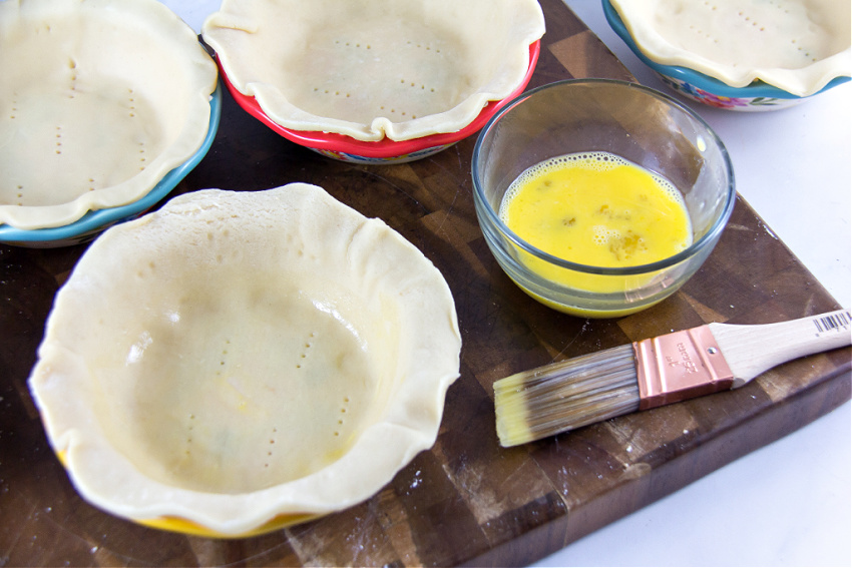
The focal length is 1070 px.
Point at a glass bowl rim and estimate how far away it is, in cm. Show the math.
Pixel: (590, 268)
Opposite edges: (470, 166), (733, 208)
Size in pixels = √((733 − 470)² + (208 − 166)²) = 266 px
Real size ≈ 10.5 cm
Distance from the camera = focal length × real size / size in pixels = 1070 × 10.5 / 266 = 42.2 cm
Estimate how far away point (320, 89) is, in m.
0.532
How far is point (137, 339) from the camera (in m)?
0.434
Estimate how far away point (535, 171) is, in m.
0.482
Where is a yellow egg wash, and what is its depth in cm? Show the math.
Pixel: (595, 218)
Opposite edges: (501, 204), (692, 232)
Size in pixels = √((692 − 501)² + (232 − 204)²) = 193 px
Real size ≈ 8.3 cm
Distance from the camera = focal length × real size / size in pixels = 1070 × 8.3 / 193 = 46.0 cm
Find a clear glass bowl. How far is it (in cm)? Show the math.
Pixel: (617, 135)
Opposite edges: (473, 171), (734, 201)
Size in pixels = √((734 − 473)² + (201 − 171)²) = 263 px
Real size ≈ 11.6 cm
Distance from the camera = focal length × real size / size in pixels = 1070 × 11.6 / 263 = 47.2 cm
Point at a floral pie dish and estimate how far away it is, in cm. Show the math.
Pixel: (246, 361)
Opposite edges: (38, 403), (453, 319)
Size in pixels = √((453 − 38)² + (403 − 319)²) = 423 px
Real size ≈ 16.8 cm
Distance from the camera = focal length × real size / size in pixels = 1070 × 16.8 / 423 = 42.5 cm
